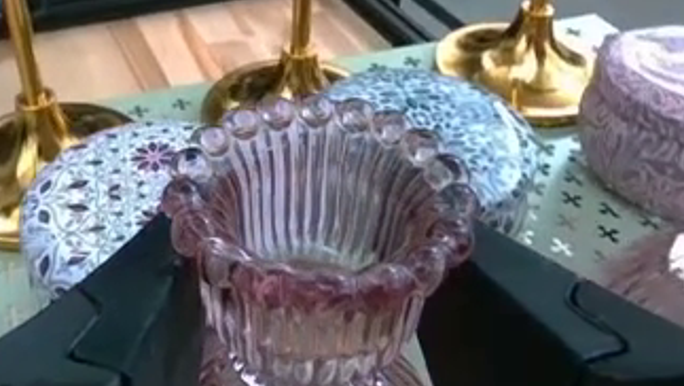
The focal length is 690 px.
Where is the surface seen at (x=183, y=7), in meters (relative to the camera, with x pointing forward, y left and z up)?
(0.590, 0.141, 0.164)

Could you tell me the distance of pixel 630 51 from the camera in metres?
0.22

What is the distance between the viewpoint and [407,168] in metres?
0.10

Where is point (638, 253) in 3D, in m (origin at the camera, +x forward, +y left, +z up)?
(0.149, -0.059, -0.012)

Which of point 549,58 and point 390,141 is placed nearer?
point 390,141

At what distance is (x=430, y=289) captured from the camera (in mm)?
86

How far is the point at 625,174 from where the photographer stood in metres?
0.22

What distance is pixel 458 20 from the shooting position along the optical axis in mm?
2378

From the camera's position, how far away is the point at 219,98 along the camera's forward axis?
9.53 inches

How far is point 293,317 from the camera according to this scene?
0.08 m

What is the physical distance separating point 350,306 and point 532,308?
20mm

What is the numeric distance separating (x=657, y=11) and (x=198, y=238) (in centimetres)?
283.1

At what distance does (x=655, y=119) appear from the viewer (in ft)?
0.66

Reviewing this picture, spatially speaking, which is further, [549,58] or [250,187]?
[549,58]

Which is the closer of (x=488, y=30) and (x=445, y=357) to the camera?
(x=445, y=357)

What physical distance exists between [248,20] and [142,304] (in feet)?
1.77

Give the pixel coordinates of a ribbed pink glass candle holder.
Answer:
(320, 293)

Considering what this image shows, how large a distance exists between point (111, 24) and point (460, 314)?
0.54 m
